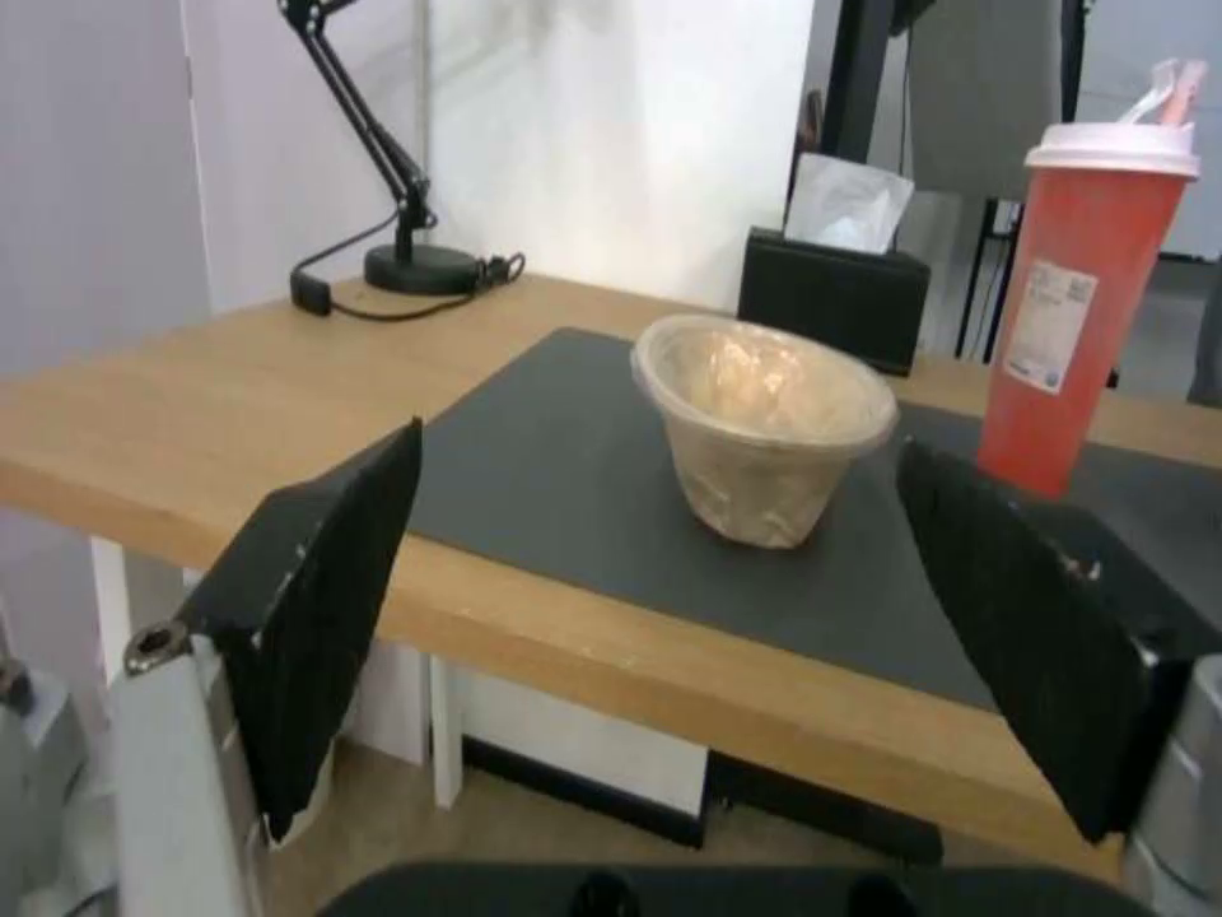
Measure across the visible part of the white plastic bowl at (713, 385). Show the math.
Physical size: about 13.7 cm
Opposite edges: (645, 330), (836, 485)
Size in pixels = sqrt((836 - 645)^2 + (485 - 330)^2) = 246 px
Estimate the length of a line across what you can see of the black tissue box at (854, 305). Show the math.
Physical size: about 19.5 cm
Opposite edges: (741, 283), (920, 318)
Size in pixels = sqrt((920 - 741)^2 + (318 - 283)^2) = 182 px
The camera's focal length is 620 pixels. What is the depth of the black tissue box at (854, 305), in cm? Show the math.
Depth = focal length * physical size / size in pixels = 620 * 19.5 / 182 = 66.4 cm
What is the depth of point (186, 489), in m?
0.346
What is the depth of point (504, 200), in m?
0.926
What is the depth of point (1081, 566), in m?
0.080
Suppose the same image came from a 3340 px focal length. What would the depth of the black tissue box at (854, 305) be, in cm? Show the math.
Depth = focal length * physical size / size in pixels = 3340 * 19.5 / 182 = 357.9 cm
